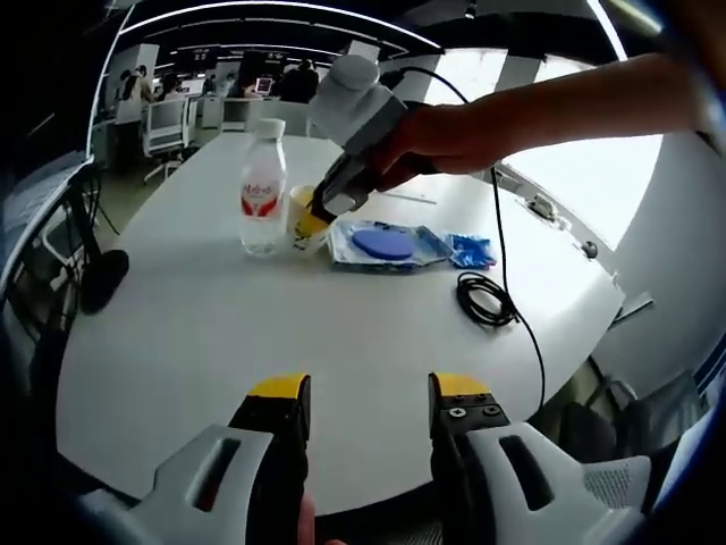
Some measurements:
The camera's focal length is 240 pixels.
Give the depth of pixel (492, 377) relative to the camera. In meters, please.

0.245m

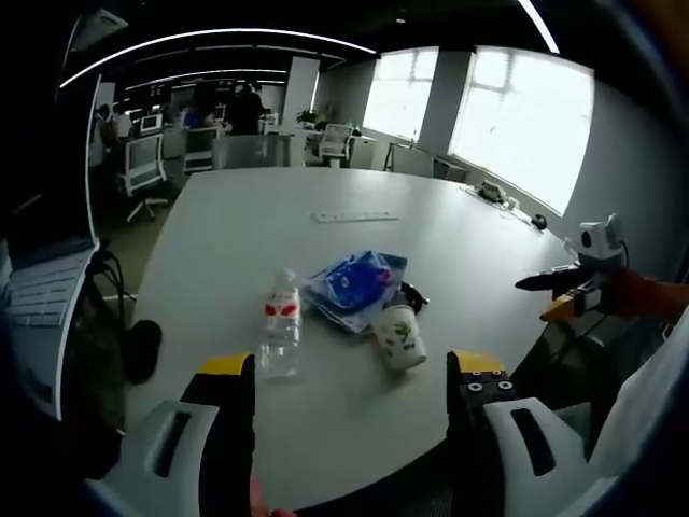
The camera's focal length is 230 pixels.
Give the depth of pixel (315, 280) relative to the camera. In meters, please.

0.374m

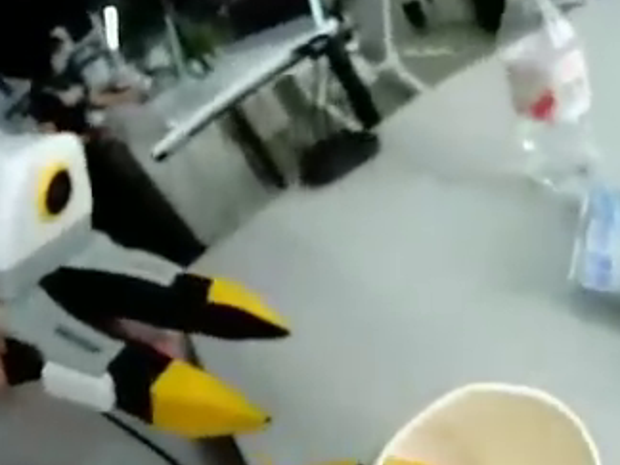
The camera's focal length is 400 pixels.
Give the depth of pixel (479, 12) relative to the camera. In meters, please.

2.931m

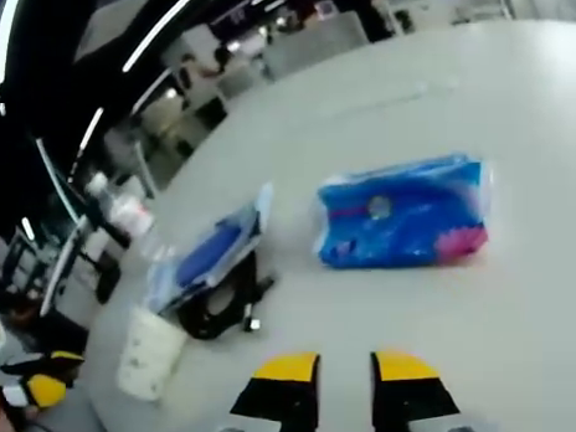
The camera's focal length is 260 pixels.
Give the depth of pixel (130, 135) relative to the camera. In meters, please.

3.911m

